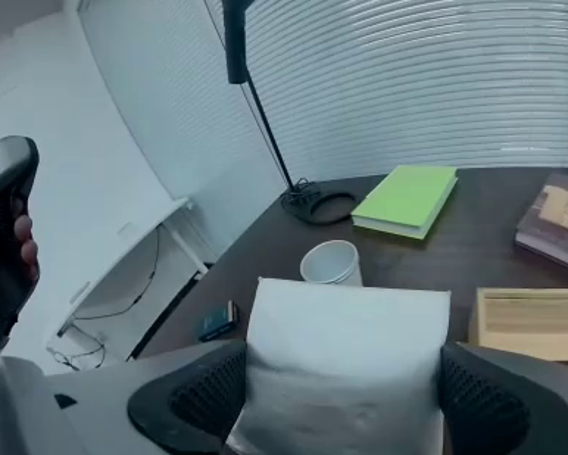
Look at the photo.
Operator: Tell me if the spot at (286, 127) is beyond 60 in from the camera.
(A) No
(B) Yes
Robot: A
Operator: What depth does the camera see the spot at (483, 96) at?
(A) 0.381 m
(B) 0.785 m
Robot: A
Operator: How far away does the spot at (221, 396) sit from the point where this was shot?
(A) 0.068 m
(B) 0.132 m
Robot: A
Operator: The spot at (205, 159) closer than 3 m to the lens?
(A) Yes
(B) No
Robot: A
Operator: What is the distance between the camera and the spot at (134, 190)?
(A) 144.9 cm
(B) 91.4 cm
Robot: A
